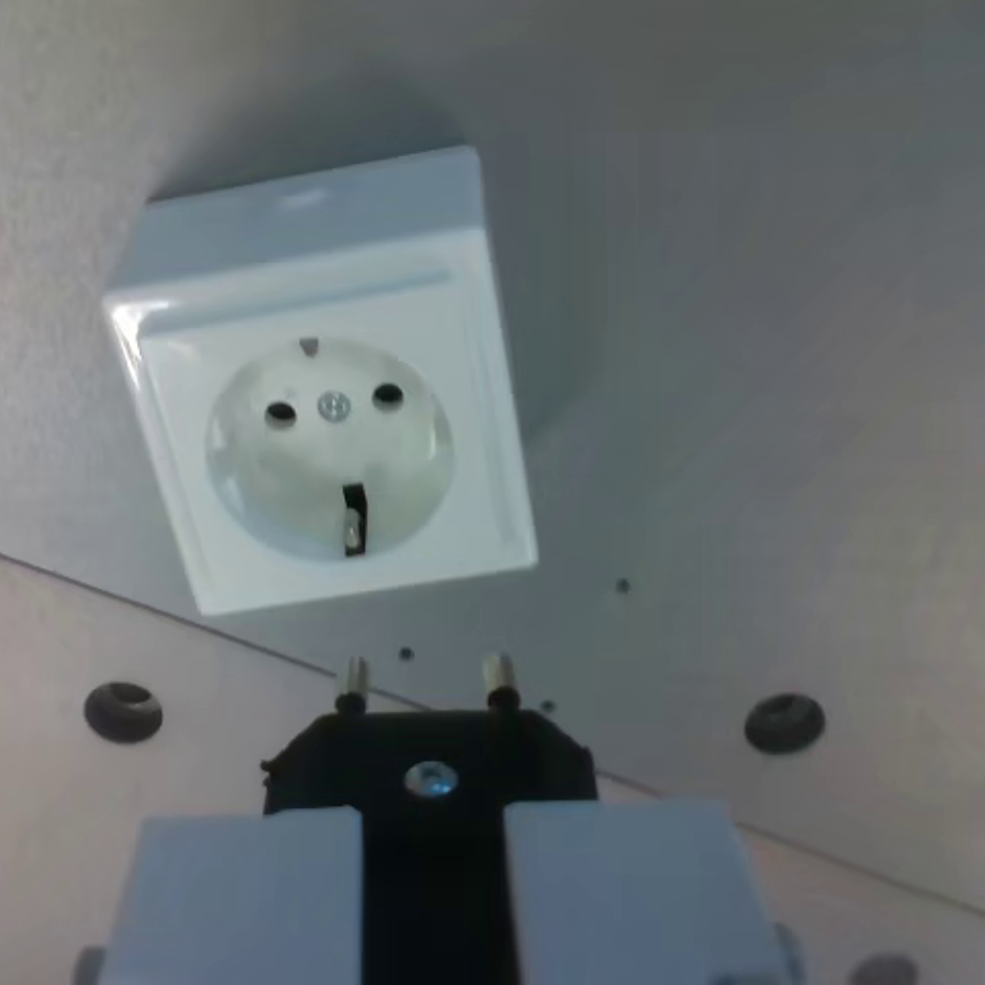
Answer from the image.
- Bucketing x into two bins where bin 0 is the left half, which does the white socket fall in, column 1 or column 0?
- Column 0.
- Suppose the white socket gets flicked horizontally so it crosses the whole picture before leaving. Does it go left or right?
- Right.
